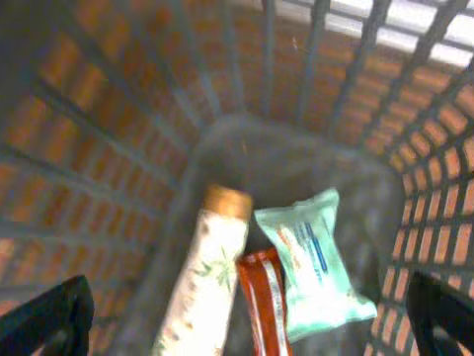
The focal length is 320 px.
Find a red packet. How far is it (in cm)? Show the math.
Position in the image: (266, 296)
Edges: (247, 305), (285, 301)
Size in pixels = sqrt((285 - 247)**2 + (305 - 301)**2) = 38 px
Real size ~ 3.5 cm
Depth = focal length * real size / size in pixels = 320 * 3.5 / 38 = 29.5 cm
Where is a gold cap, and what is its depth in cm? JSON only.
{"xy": [228, 202], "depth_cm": 31.1}
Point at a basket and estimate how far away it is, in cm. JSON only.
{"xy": [83, 148], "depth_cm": 20.4}
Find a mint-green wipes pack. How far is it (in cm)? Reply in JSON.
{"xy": [315, 262], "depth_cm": 29.6}
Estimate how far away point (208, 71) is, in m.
0.302
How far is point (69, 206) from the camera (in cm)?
20.9
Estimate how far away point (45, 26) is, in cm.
15.6
